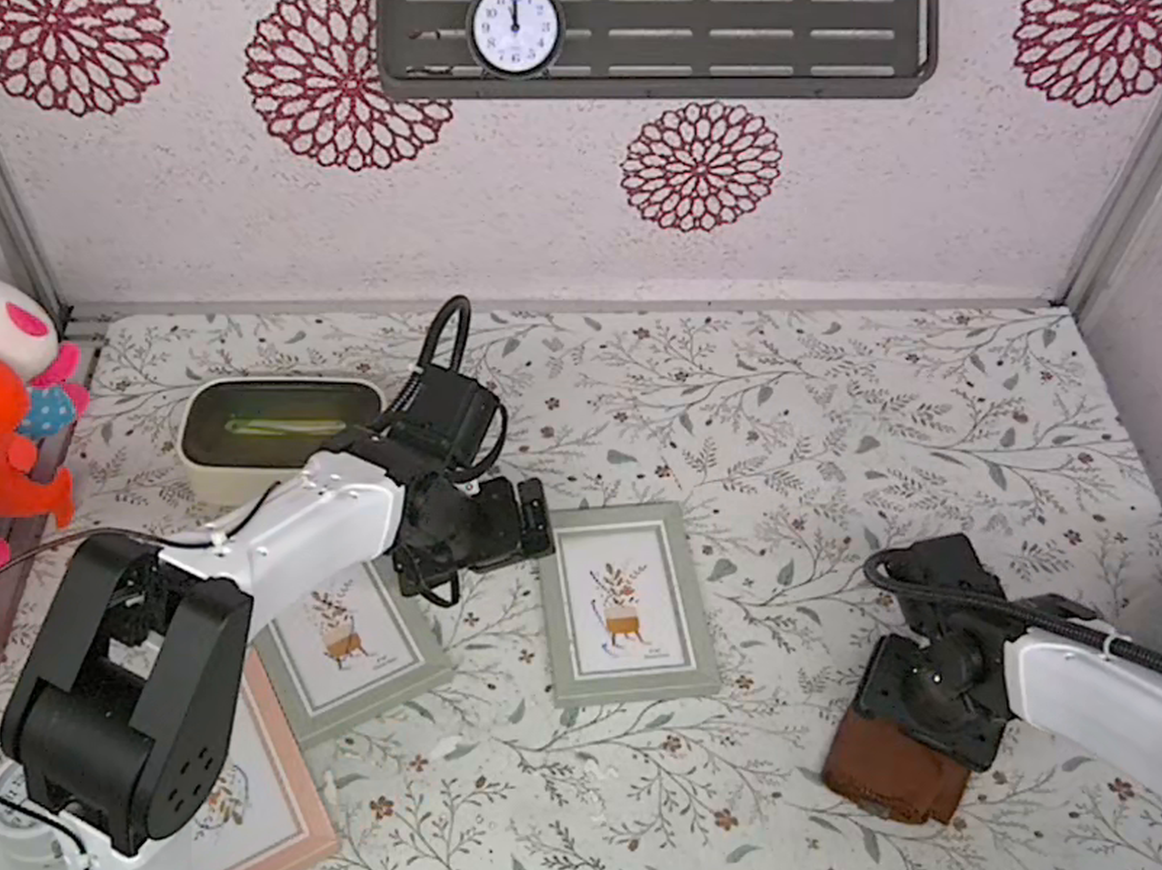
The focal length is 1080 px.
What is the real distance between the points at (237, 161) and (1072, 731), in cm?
91.6
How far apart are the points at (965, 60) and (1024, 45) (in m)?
0.054
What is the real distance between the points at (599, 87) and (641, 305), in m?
0.358
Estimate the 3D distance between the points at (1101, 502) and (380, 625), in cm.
72.0
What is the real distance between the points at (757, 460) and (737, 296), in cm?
25.5
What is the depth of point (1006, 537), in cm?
104.9
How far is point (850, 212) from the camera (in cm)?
119.3
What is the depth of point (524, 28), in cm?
91.6
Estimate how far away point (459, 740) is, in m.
0.918
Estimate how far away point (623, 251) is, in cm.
123.4
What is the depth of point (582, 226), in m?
1.209
